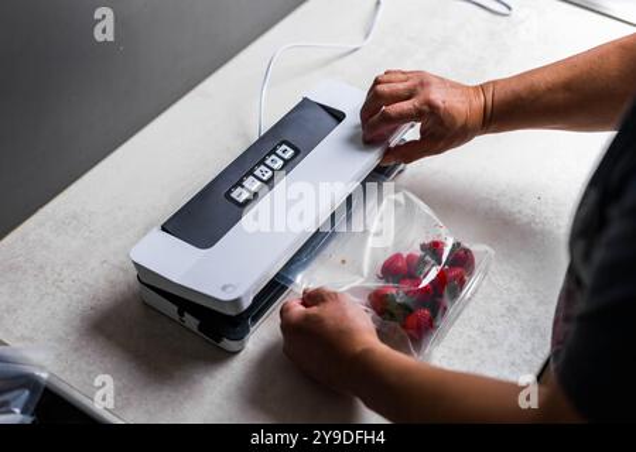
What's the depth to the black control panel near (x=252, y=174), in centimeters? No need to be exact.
125
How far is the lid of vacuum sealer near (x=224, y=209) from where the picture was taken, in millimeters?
1212
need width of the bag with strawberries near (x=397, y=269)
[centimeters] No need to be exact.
18
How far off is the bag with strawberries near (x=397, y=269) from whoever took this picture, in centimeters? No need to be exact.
122
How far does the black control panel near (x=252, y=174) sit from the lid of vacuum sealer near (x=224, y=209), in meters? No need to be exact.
0.06
